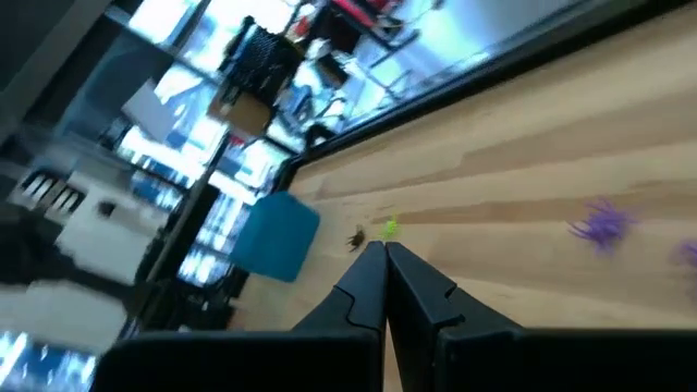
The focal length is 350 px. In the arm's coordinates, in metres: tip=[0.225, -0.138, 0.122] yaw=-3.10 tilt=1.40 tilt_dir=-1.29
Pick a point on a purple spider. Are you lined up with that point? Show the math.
Purple spider: pixel (608, 221)
Spot straight below the gripper: (620, 381)
Offset right in the picture ≈ 0.039 m (measured parallel to the ground, though from here the point appears left of the landing spot)
Offset up in the picture ≈ 0.070 m
Picture right, in the arm's axes = (cos(yaw), sin(yaw)) = (cos(-3.10), sin(-3.10)) = (-0.999, -0.042)
Picture up, in the arm's axes = (-sin(yaw), cos(yaw)) = (0.042, -0.999)
Move = offset right × picture right + offset up × picture up = 0.039 × (-0.999, -0.042) + 0.070 × (0.042, -0.999) = (-0.036, -0.072) m
Goal = tip + move = (0.225, -0.138) + (-0.036, -0.072) = (0.189, -0.210) m
Length of the move = √((-0.036)² + (-0.072)²) = 0.080 m
Lined up (within 0.02 m)? 0.080 ≥ 0.02, so no
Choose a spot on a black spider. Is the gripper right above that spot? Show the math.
Black spider: pixel (356, 239)
Spot straight below the gripper: (620, 381)
Offset right in the picture ≈ -0.176 m
Offset up in the picture ≈ 0.224 m
Picture right, in the arm's axes = (cos(yaw), sin(yaw)) = (cos(-3.10), sin(-3.10)) = (-0.999, -0.042)
Picture up, in the arm's axes = (-sin(yaw), cos(yaw)) = (0.042, -0.999)
Move = offset right × picture right + offset up × picture up = -0.176 × (-0.999, -0.042) + 0.224 × (0.042, -0.999) = (0.185, -0.216) m
Goal = tip + move = (0.225, -0.138) + (0.185, -0.216) = (0.410, -0.354) m
Length of the move = √(0.185² + (-0.216)²) = 0.284 m
Lined up (within 0.02 m)? 0.284 ≥ 0.02, so no
